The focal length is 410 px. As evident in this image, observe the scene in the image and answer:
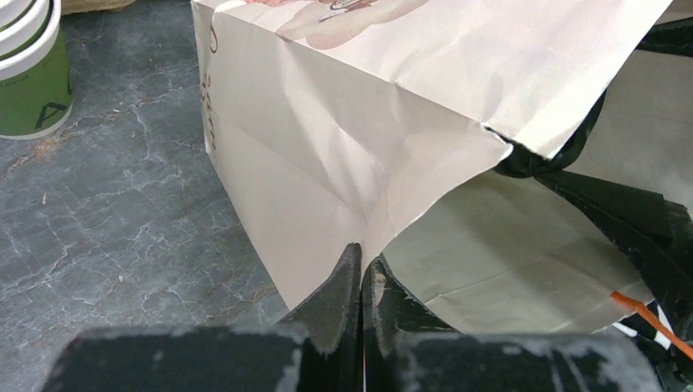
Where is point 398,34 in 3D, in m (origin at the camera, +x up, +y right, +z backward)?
(0.053, 0.017, -0.132)

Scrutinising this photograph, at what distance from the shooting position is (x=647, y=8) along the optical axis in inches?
3.70

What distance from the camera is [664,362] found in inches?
18.00

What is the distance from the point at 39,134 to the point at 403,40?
272 millimetres

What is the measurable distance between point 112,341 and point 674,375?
24.69 inches

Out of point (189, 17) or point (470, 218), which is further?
point (189, 17)

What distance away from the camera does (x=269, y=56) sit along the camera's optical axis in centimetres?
17.0

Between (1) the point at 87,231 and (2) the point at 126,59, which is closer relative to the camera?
(1) the point at 87,231

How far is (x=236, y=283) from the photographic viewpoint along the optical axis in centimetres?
31.1

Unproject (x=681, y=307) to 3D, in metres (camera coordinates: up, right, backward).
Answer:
(-0.042, 0.128, -0.146)

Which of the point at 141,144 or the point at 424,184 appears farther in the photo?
the point at 141,144

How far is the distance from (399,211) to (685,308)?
121 mm

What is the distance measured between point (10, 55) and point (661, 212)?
0.311 metres

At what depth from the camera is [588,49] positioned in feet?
0.322

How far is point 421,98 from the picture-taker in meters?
0.117

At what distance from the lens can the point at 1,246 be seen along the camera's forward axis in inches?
10.40

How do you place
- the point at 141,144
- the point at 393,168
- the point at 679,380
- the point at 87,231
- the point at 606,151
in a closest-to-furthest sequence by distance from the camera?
the point at 393,168
the point at 606,151
the point at 87,231
the point at 141,144
the point at 679,380

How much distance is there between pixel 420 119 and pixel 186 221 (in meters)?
0.240

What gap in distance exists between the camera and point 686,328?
0.460ft

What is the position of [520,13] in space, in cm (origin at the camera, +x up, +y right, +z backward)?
(5.1, 4.8, -11.0)

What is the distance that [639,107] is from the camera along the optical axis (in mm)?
208

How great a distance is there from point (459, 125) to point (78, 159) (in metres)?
0.286

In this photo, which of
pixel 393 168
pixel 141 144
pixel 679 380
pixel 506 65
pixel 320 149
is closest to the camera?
pixel 506 65
